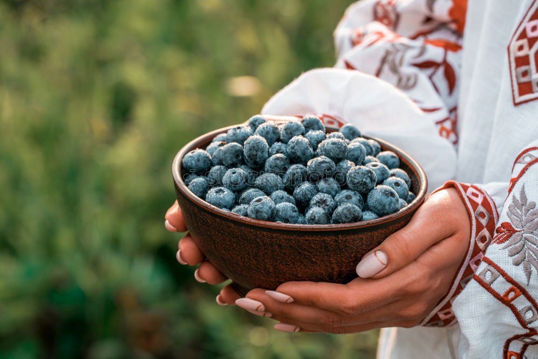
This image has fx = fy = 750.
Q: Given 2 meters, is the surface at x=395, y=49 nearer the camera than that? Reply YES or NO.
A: YES
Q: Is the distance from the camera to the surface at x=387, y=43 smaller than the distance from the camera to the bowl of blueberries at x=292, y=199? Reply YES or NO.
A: NO
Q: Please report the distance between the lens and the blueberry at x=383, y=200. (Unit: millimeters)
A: 447
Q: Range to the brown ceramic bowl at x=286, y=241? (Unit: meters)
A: 0.432
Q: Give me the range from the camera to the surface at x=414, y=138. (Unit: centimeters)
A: 57.4
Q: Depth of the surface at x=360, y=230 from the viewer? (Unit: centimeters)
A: 43.4
